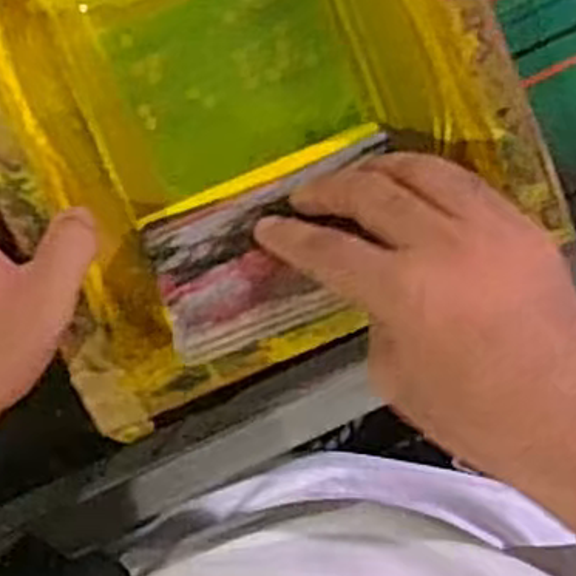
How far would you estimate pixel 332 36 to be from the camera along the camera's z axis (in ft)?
1.706

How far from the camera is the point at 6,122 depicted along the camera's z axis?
1.571ft

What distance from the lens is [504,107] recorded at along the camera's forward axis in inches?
19.34

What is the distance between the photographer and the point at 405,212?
414 millimetres

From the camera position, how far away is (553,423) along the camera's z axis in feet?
1.285

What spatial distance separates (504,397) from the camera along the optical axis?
0.394 metres

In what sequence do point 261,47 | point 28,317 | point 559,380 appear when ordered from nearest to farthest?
point 559,380
point 28,317
point 261,47

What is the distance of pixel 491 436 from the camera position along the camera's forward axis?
0.400 m

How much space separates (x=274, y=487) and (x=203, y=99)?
0.660 ft

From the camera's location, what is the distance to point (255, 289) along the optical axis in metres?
0.445

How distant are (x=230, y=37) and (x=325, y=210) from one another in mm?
126

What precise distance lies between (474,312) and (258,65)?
0.639ft

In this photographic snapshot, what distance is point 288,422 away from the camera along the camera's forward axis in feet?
1.872

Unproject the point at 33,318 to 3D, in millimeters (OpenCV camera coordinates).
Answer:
(-110, 13, 464)

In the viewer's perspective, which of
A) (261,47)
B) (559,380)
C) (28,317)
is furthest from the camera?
(261,47)

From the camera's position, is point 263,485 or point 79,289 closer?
point 79,289

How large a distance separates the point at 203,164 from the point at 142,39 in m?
0.068

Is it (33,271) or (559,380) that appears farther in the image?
(33,271)

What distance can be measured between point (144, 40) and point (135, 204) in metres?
0.080

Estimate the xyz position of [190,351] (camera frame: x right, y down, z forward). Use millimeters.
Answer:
(-39, 26, 437)

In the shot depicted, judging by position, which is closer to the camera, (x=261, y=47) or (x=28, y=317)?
(x=28, y=317)

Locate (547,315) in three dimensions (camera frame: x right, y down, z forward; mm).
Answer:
(97, 10, 402)

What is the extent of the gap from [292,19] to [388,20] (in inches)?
1.86
